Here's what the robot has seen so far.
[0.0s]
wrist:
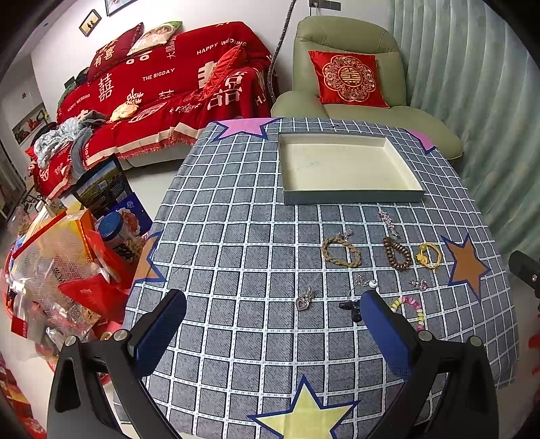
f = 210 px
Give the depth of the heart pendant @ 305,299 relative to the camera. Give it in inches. 10
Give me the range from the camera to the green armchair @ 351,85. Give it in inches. 34
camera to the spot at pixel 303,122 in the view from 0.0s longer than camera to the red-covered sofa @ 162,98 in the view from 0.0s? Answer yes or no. No.
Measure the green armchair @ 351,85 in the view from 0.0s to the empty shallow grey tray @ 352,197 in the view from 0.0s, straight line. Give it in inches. 37
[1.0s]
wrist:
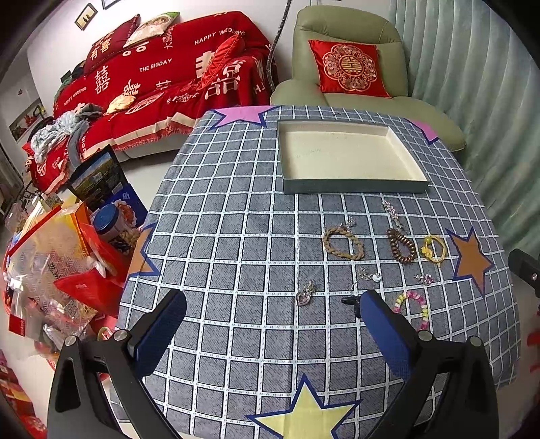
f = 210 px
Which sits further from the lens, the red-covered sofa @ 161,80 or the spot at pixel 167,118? red-covered sofa @ 161,80
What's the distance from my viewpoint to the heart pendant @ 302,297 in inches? 10
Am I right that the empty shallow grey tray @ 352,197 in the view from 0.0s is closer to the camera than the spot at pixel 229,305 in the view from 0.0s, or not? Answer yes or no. No.
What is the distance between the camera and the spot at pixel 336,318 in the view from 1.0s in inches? 9
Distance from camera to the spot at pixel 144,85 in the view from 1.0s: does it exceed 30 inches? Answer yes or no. Yes.
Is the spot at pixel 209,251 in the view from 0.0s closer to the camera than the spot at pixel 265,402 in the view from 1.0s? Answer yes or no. No.
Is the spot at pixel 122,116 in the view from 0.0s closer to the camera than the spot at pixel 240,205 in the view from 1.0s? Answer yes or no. No.
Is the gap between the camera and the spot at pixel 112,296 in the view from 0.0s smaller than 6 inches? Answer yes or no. No.
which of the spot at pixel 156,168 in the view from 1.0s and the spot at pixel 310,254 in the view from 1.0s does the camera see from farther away spot at pixel 156,168 in the view from 1.0s
